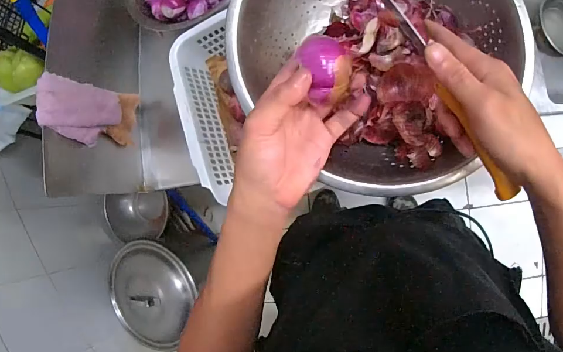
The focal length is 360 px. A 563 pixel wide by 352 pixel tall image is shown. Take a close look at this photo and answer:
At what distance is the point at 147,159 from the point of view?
68.9cm

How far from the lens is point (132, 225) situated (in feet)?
4.38

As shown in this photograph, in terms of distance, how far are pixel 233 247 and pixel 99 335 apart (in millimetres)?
1002

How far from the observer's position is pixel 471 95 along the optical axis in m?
0.21

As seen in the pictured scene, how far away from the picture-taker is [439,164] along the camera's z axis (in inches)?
14.60

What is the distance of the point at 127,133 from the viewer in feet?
2.08

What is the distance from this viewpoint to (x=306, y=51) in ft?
0.91

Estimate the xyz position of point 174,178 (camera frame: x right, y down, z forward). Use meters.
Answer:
(-0.204, 0.004, 0.670)

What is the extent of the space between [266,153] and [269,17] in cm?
20.6

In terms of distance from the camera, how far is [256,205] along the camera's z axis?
0.992ft

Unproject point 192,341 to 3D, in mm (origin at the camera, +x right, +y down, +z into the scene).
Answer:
(-94, 170, 337)

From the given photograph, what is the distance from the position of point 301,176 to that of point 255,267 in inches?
3.66

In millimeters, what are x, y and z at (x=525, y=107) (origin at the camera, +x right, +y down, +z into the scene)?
(172, -51, 209)

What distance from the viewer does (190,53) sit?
567 millimetres

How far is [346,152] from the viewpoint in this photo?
421 millimetres
